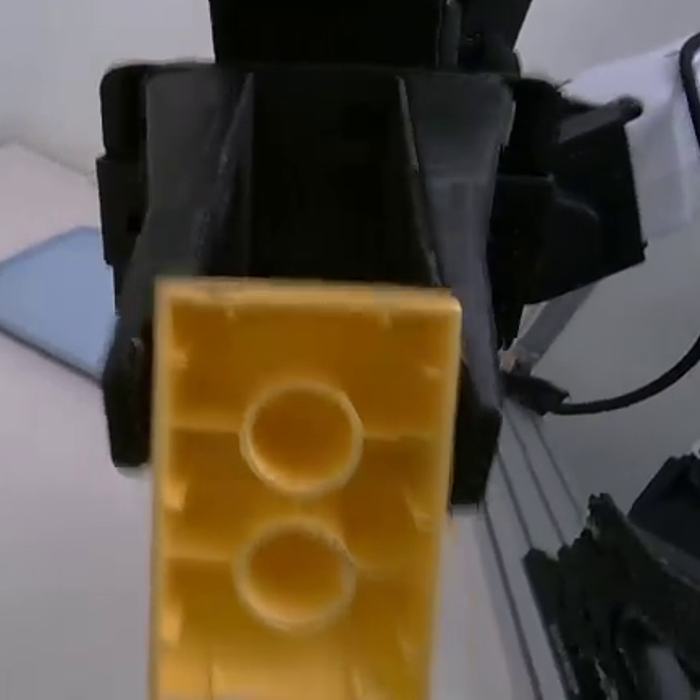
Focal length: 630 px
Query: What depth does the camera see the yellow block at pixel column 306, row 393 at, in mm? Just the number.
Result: 66
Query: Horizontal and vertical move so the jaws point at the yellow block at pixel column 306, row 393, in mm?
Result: 5 to the right, 37 up
